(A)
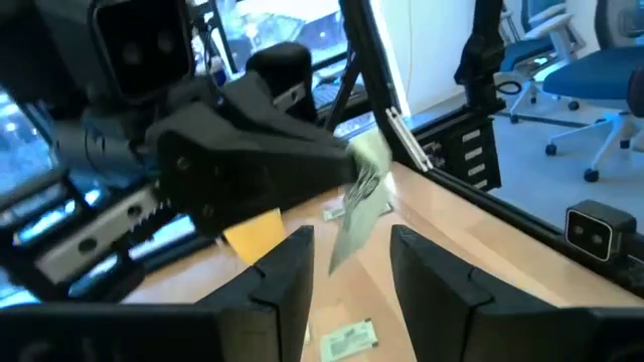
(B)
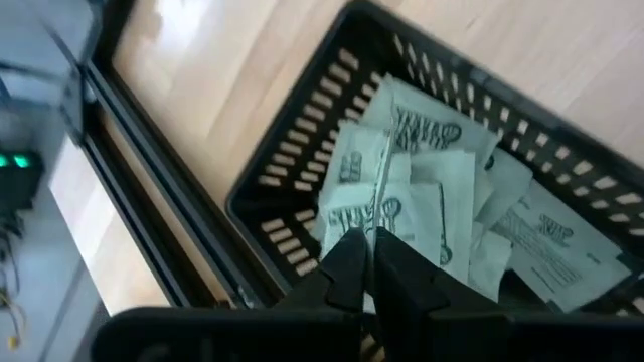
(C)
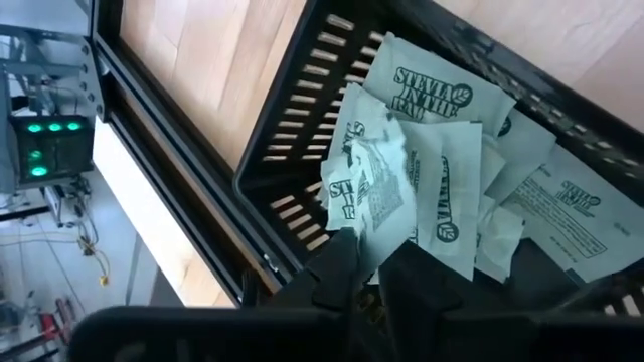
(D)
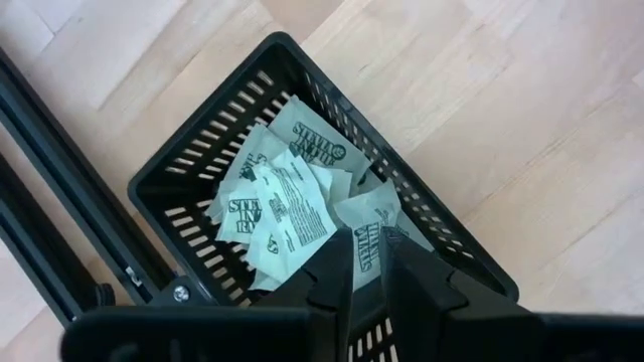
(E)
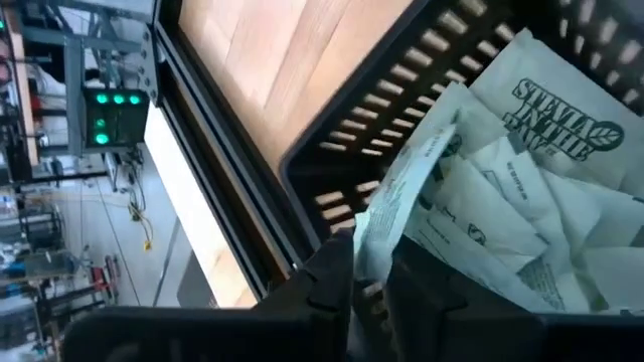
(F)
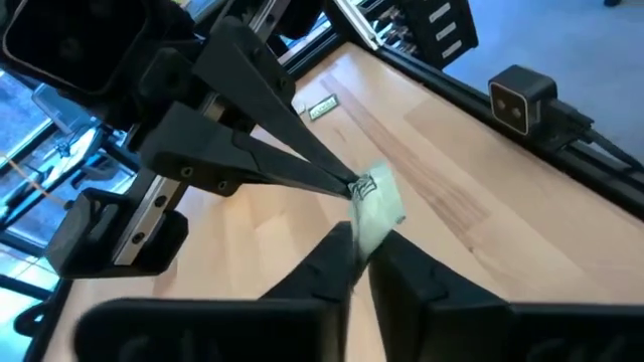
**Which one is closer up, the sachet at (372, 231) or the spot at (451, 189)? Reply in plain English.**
Closer: the sachet at (372, 231)

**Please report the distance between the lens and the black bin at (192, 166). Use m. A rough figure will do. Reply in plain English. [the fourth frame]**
Roughly 0.18 meters.

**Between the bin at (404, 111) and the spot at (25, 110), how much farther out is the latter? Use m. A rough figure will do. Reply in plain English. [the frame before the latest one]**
Around 2.50 meters, I think.

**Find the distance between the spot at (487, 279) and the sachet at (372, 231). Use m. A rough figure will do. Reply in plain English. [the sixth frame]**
Roughly 0.18 meters.

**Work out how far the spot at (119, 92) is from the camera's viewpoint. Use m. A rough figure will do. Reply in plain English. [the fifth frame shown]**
Approximately 2.80 meters.

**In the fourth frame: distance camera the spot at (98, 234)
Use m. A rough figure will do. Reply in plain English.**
Depth: 0.21 meters.

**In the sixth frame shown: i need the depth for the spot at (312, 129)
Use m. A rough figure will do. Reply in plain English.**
It's roughly 0.50 meters from the lens.

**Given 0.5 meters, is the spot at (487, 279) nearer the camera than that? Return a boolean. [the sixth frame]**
true

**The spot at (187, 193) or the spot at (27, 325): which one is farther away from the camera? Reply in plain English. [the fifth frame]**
Looks like the spot at (27, 325).

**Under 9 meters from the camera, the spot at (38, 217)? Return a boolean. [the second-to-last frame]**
true

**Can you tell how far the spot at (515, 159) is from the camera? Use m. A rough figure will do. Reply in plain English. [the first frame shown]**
Roughly 2.23 meters.

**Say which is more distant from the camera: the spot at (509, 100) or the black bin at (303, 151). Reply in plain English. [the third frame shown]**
The black bin at (303, 151), by depth.

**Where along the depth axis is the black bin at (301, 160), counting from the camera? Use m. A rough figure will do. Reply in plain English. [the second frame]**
That's 0.17 meters.

